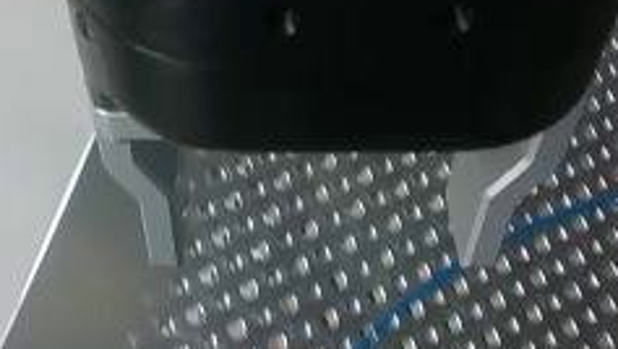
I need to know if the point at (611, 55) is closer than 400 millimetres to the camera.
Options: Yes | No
No
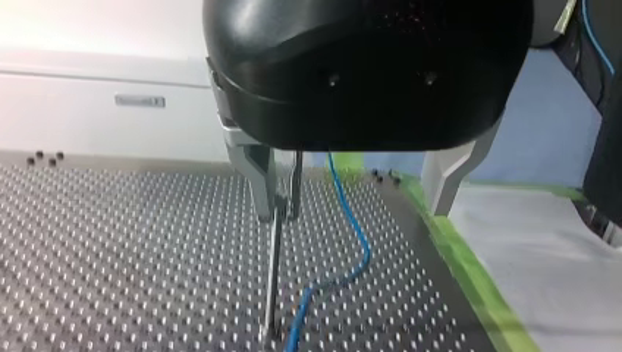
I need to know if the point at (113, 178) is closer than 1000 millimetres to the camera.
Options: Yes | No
Yes
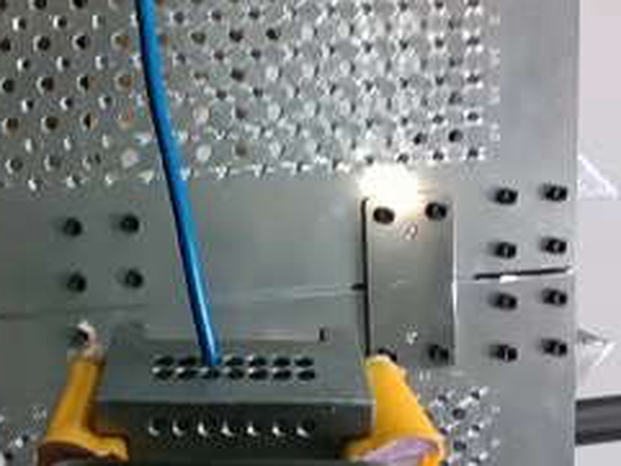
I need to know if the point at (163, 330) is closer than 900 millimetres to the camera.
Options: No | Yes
Yes
